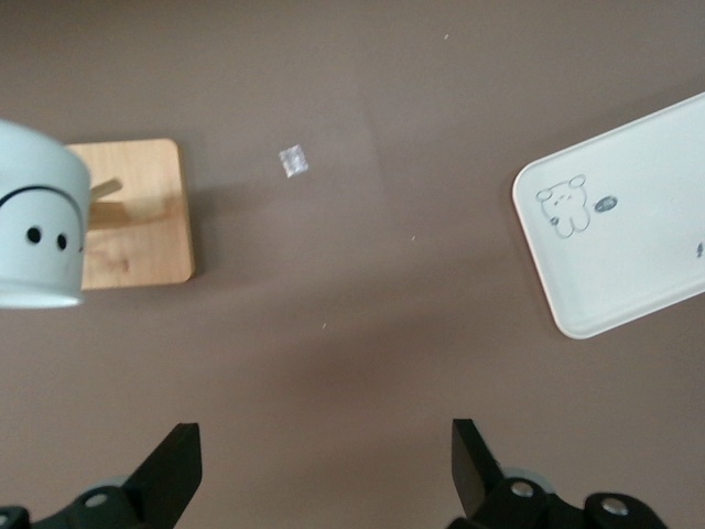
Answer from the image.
Operator: Could you tell me how far apart the cup at pixel (39,220) and point (127,450) really are?
A. 1.705 m
B. 0.830 m
C. 0.405 m
D. 3.500 m
Robot: C
Operator: Could you tell me how far apart point (573,478) and point (426,119) really are?
A. 0.963 m
B. 1.920 m
C. 0.484 m
Robot: C
Operator: Could you tell me how far apart point (251,30) and point (88,161) really are?
A. 0.231 m
B. 0.075 m
C. 0.159 m
D. 0.109 m
Robot: A
Operator: Could you tell me how far apart point (74,497) and point (358,399) really are?
A. 0.376 m
B. 0.253 m
Robot: A
Operator: From where the camera stands, is the cup at pixel (39,220) or point (127,450) closer?
A. point (127,450)
B. the cup at pixel (39,220)
Robot: B
Operator: At what distance from the camera does point (358,399) appear?
A. 0.172 m
B. 0.099 m
C. 0.520 m
D. 0.299 m
Robot: C
